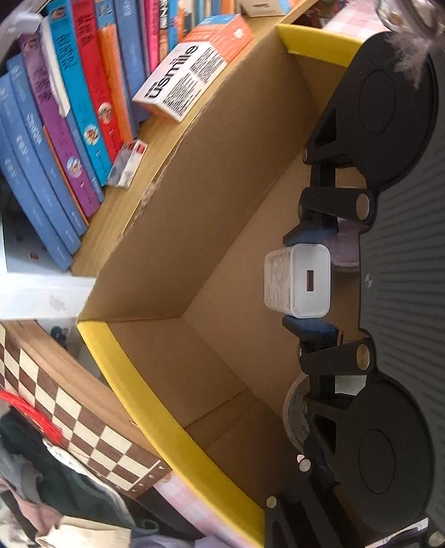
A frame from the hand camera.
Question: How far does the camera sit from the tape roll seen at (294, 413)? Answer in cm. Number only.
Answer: 16.0

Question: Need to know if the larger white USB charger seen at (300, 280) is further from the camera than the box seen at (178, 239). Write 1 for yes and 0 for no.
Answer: 0

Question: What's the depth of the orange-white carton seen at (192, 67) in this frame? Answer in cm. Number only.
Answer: 18.2

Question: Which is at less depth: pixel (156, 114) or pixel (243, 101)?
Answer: pixel (243, 101)

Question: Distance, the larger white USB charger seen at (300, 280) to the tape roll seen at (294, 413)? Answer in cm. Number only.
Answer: 10.3

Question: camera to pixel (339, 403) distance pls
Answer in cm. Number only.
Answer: 6.9

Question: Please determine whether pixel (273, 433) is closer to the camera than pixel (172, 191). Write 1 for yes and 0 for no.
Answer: 0

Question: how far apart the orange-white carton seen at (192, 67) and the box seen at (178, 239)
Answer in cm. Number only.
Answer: 18.0

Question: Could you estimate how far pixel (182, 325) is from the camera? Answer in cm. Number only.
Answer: 24.0

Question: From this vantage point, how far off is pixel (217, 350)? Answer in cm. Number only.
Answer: 23.5

